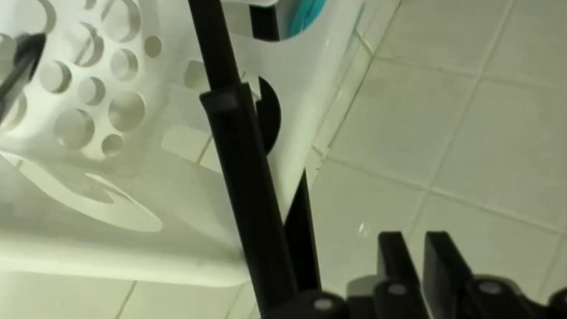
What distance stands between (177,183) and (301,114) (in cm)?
8.8

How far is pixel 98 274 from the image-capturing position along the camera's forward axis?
218 millimetres

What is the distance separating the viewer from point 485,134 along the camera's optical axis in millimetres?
443

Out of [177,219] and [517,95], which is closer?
[177,219]

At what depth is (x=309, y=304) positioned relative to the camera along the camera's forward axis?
116 mm

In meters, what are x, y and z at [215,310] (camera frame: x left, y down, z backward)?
(0.057, 0.126, -0.436)

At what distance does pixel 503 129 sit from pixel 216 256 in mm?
290

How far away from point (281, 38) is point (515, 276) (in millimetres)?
258

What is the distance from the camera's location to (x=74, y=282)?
1.099 ft

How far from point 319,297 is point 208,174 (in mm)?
213

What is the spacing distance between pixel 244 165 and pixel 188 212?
0.060 metres

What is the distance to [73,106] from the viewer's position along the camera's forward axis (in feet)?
0.986

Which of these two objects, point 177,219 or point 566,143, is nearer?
point 177,219

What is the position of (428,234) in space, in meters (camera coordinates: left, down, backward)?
(-0.046, 0.024, -0.161)

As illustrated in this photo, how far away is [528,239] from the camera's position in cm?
40.1

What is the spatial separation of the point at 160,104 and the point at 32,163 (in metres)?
0.091

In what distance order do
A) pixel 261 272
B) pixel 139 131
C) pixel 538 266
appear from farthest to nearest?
pixel 538 266
pixel 139 131
pixel 261 272

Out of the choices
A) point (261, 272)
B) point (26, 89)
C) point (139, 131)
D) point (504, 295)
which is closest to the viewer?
point (504, 295)

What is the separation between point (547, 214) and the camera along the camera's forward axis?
400 millimetres

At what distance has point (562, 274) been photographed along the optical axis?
1.255 feet

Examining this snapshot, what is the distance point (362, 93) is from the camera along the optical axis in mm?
507

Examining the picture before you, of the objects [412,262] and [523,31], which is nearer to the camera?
[412,262]

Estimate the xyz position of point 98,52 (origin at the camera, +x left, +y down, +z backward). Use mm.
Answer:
(101, -58, -303)
